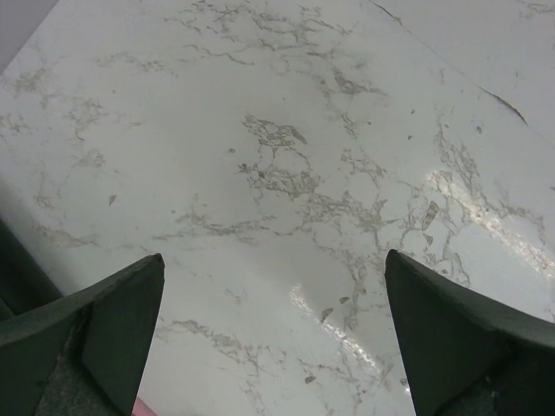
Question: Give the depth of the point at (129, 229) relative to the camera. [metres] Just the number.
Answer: 0.369

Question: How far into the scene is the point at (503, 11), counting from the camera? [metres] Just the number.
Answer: 0.337

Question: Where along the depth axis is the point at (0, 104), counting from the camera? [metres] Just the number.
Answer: 0.384

